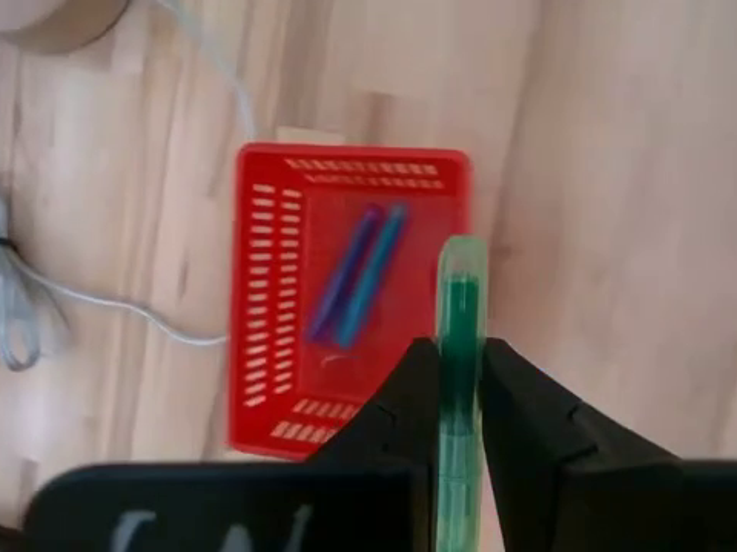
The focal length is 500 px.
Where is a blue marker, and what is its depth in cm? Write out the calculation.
Pixel: (384, 247)
Edges: (341, 347), (400, 205)
Size in the image = √((400 − 341)² + (347 − 205)²) = 154 px
Actual size ≈ 8.8 cm
Depth = focal length × actual size / size in the image = 500 × 8.8 / 154 = 28.6 cm
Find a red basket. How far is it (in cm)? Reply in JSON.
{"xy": [301, 384], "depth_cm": 29.7}
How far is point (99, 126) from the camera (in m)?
0.315
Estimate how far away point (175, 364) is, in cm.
31.7
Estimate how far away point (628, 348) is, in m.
0.266
